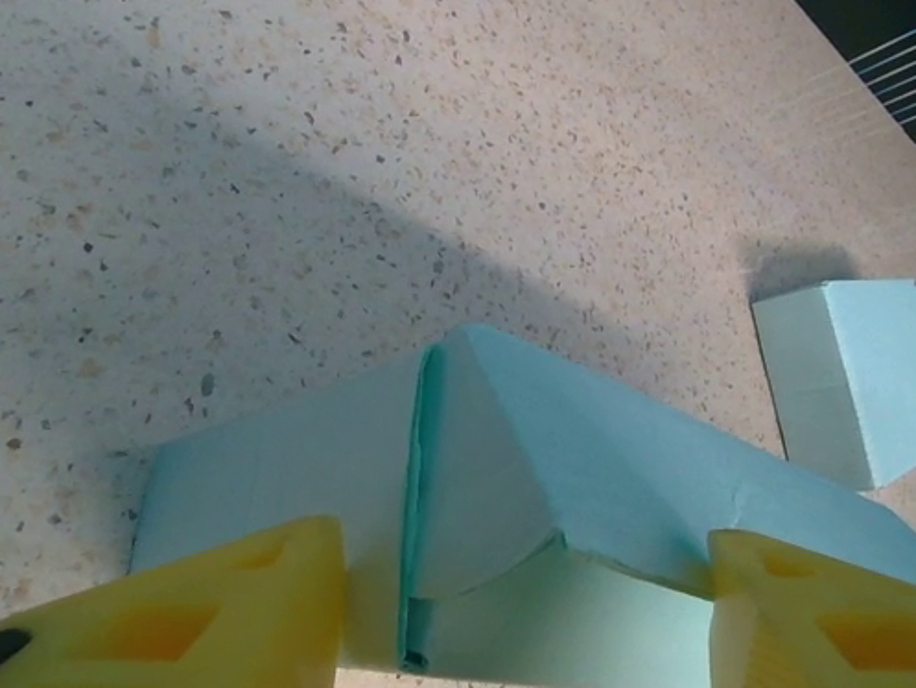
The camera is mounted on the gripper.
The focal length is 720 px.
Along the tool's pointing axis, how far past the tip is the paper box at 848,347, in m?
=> Roughly 0.238 m
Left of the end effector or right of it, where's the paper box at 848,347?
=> Right
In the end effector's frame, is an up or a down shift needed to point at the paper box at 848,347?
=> Down
